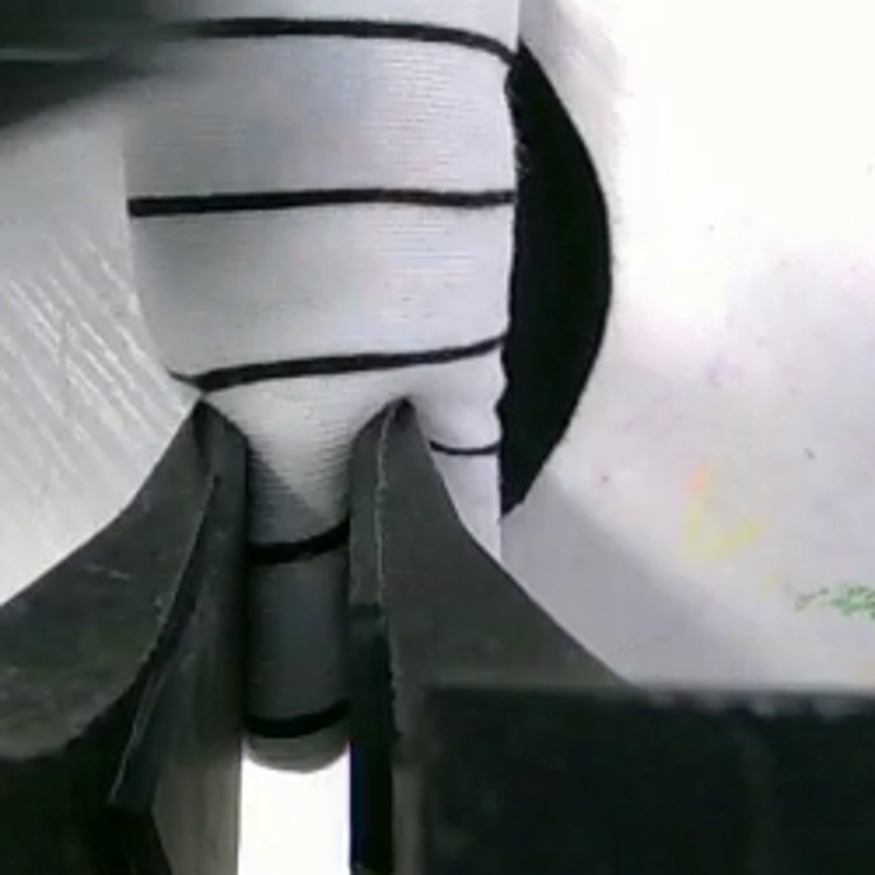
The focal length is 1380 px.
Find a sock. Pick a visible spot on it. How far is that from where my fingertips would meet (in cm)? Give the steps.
Where the fingertips would meet: pixel (311, 430), depth ≈ 14.9 cm
Sock: pixel (320, 159), depth ≈ 12.5 cm
Forward = object depth - fingertip depth = 12.5 - 14.9 = -2.4 cm
Right of the fingertips ≈ 0.2 cm
Down from the fingertips ≈ -2.8 cm
Distance = sqrt(forward^2 + right^2 + down^2) = sqrt((-2.4)^2 + 0.2^2 + (-2.8)^2) = 3.7 cm
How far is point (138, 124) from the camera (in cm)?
12.7
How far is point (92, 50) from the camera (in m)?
0.09
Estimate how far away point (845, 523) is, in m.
0.16
